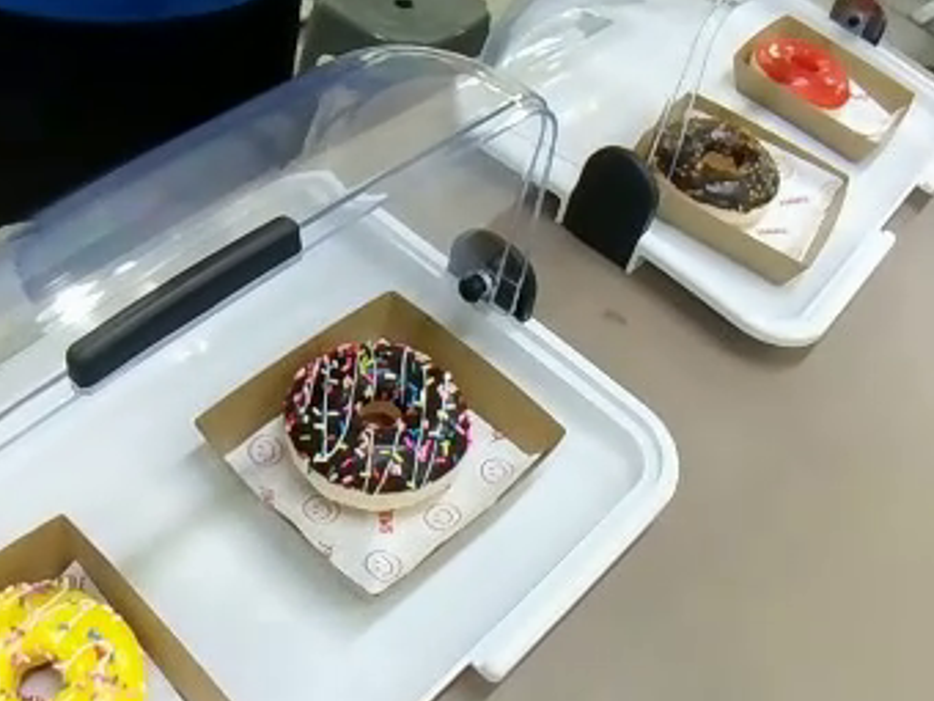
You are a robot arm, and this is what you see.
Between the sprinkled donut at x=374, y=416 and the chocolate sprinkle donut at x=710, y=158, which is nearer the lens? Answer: sprinkled donut
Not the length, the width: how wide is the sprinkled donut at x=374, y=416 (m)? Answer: 0.09
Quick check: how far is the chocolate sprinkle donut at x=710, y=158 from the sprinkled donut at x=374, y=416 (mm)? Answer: 345
